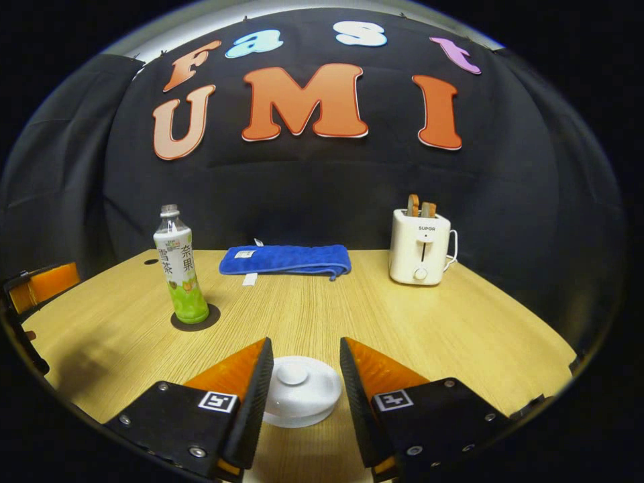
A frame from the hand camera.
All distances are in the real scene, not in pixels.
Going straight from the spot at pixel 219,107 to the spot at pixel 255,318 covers 70.1 cm.
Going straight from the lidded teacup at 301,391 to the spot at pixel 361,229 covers 61.8 cm.
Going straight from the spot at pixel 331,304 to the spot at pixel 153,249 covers 80.1 cm.
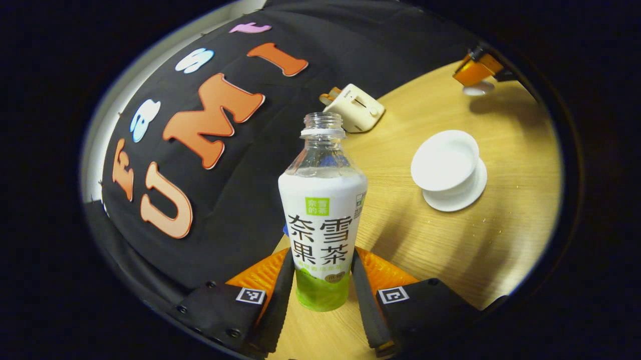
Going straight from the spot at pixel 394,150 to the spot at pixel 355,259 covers 34.0 cm.
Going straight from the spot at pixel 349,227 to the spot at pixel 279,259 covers 7.3 cm.
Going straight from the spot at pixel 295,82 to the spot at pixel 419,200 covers 78.1 cm.
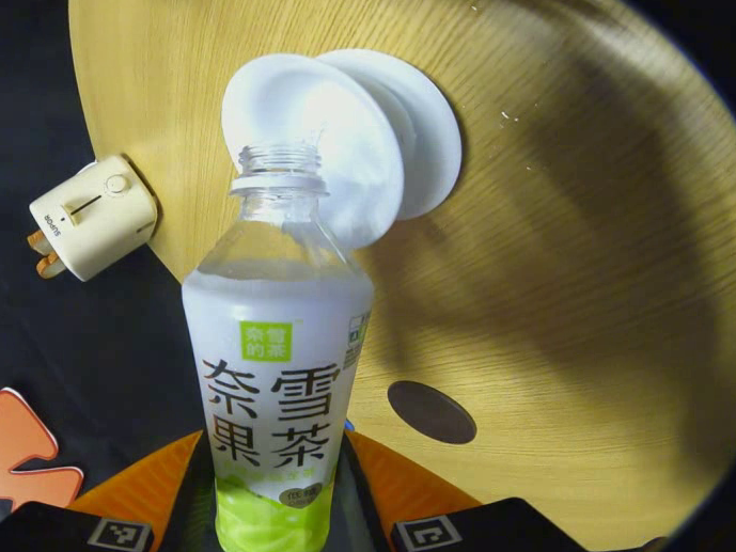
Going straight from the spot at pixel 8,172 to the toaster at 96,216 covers 43.0 cm.
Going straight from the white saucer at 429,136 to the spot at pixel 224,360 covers 13.6 cm.
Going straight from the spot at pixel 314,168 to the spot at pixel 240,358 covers 7.1 cm.
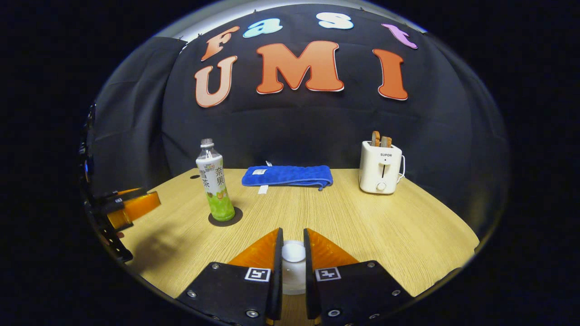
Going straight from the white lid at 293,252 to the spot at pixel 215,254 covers 19.7 cm.
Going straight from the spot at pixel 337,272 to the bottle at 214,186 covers 27.6 cm.
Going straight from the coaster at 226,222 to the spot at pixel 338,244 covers 25.9 cm.
